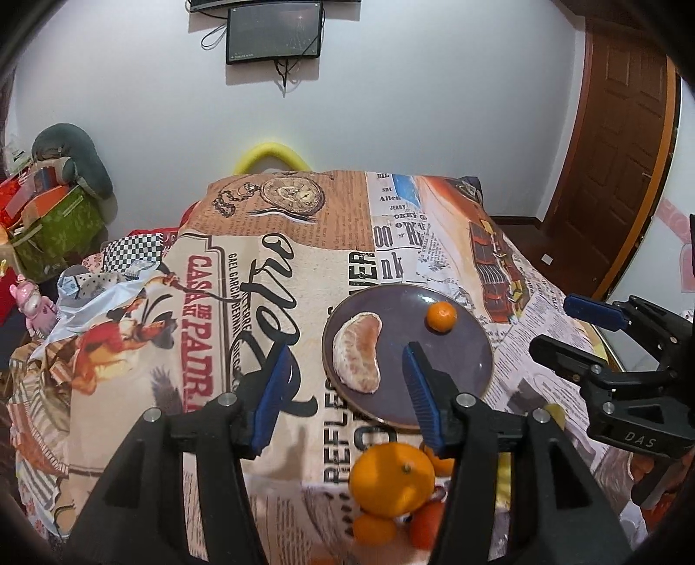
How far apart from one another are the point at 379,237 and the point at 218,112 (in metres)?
1.028

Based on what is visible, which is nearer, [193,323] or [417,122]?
[193,323]

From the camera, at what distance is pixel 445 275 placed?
1.275 feet

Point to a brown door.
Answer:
(617, 144)

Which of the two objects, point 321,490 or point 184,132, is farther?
point 184,132

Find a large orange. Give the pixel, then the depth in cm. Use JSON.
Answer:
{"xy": [391, 478], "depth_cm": 14.7}

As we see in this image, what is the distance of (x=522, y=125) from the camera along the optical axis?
125.8cm

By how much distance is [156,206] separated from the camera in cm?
108.3

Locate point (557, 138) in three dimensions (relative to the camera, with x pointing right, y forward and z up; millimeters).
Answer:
(1608, 1357, 1088)

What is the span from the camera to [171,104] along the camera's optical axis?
0.799 m

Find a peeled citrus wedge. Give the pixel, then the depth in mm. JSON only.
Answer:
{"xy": [359, 352], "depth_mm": 254}

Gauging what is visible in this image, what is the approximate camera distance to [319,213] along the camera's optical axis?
0.480 metres

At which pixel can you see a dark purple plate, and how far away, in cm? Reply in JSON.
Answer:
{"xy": [461, 370], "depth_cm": 26.8}

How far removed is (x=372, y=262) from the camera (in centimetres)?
40.9

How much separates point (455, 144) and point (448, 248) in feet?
3.956

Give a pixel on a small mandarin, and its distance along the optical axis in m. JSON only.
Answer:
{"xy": [441, 317], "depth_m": 0.297}

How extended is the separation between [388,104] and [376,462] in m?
1.356

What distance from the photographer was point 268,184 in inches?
19.26

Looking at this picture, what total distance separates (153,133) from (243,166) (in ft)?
1.675

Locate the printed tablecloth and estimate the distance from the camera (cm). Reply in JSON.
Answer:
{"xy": [217, 304], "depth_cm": 31.1}

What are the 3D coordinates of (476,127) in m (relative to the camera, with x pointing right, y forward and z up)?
(0.742, 1.239, 0.884)

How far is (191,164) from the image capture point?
1026mm

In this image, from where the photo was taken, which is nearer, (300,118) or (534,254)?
(300,118)
